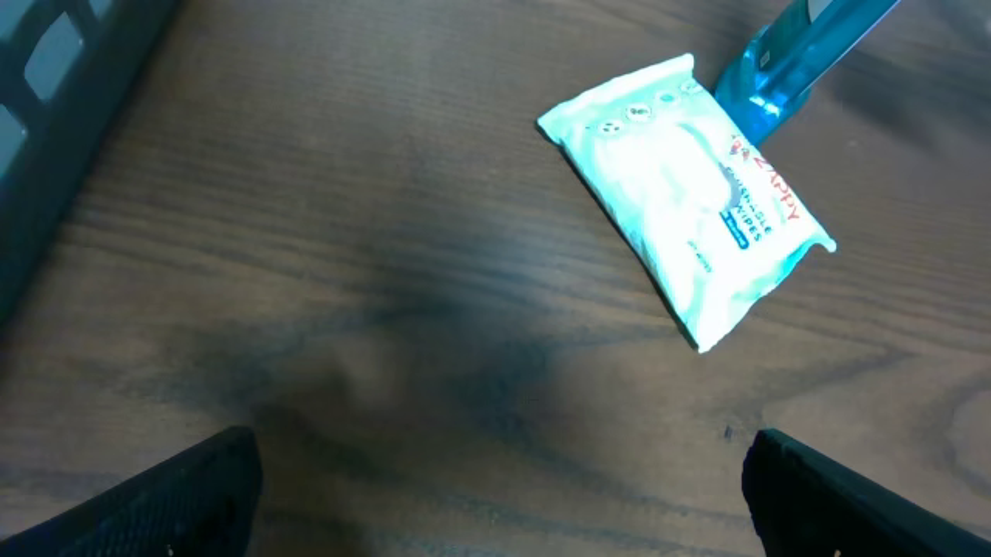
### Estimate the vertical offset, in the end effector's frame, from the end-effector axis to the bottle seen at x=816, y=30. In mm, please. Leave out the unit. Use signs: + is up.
74

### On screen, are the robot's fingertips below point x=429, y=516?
no

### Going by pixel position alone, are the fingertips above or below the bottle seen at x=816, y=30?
below

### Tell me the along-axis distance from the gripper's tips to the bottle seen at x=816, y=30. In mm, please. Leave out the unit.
167

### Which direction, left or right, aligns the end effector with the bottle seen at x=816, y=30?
right

